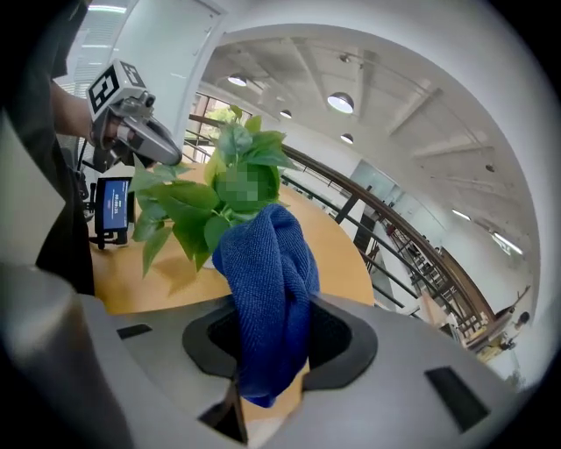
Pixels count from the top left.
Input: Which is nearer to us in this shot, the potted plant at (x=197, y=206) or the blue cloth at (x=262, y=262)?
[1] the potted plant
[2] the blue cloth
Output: [2]
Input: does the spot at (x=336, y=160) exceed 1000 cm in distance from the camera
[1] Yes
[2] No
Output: [2]
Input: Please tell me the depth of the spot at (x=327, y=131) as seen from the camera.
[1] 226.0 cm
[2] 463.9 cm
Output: [2]
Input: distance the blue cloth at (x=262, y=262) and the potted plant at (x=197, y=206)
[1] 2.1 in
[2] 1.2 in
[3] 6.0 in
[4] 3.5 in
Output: [3]
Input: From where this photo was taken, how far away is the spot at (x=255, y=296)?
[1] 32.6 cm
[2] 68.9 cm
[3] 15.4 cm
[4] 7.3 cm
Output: [4]
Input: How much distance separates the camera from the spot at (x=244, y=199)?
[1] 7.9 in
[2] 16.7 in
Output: [1]
